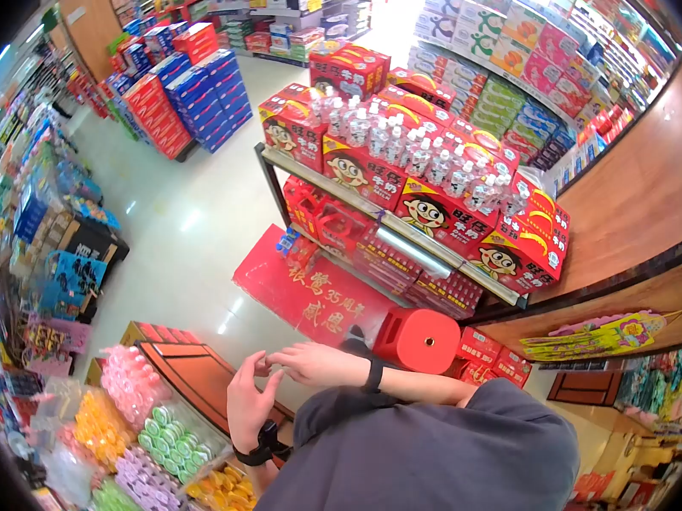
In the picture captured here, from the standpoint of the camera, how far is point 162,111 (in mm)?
1443

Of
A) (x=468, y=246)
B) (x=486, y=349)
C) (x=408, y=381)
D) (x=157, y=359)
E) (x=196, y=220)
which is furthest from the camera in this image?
(x=196, y=220)

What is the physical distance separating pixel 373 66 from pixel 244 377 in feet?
3.321

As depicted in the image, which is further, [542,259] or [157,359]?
[157,359]

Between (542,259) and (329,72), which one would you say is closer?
(542,259)

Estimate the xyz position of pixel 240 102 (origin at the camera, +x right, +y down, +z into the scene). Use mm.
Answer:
(-902, -1346, 1899)

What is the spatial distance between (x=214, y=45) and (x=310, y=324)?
2.278m

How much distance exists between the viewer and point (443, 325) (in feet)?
3.672

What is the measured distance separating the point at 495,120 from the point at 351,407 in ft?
8.008

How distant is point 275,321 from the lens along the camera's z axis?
1555mm

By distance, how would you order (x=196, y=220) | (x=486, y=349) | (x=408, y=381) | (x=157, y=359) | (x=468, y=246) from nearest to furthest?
(x=408, y=381) < (x=468, y=246) < (x=157, y=359) < (x=486, y=349) < (x=196, y=220)

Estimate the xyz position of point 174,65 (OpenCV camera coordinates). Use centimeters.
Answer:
(-123.6, -137.5, 122.9)

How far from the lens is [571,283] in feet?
1.860

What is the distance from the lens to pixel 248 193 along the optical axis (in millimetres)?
1800

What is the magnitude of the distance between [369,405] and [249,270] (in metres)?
1.359

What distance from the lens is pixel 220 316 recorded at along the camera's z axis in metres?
2.053

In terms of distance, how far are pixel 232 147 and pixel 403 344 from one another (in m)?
1.888

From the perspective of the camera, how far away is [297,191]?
1.269m

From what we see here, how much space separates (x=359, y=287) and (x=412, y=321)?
23.21 inches

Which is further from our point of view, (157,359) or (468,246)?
(157,359)

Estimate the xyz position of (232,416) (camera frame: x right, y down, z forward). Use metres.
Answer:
(-0.172, 0.255, 0.330)

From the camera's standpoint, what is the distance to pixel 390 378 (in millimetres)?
398

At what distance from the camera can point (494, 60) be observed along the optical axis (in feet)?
4.252
